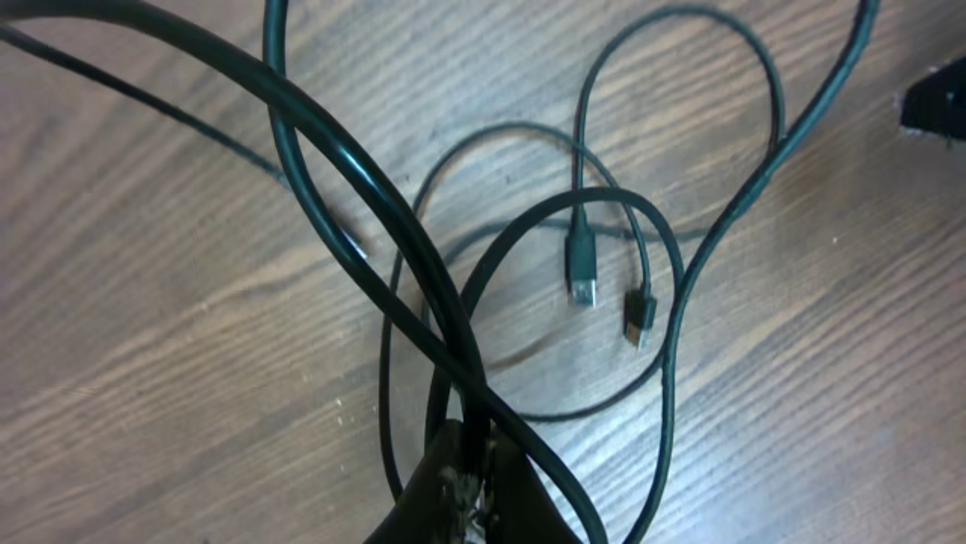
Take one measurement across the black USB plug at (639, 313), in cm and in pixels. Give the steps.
Real size ~ 3.1 cm
Endpoints: (637, 346), (641, 289)
Size in the image = sqrt((641 - 637)**2 + (346 - 289)**2) = 57 px
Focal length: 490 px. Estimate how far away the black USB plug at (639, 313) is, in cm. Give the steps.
Depth = focal length * real size / size in the image = 490 * 3.1 / 57 = 26.6 cm
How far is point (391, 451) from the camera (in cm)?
27.3
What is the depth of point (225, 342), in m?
0.264
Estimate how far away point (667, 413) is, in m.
0.276
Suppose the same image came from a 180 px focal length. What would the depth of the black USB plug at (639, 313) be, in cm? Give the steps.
Depth = focal length * real size / size in the image = 180 * 3.1 / 57 = 9.8 cm
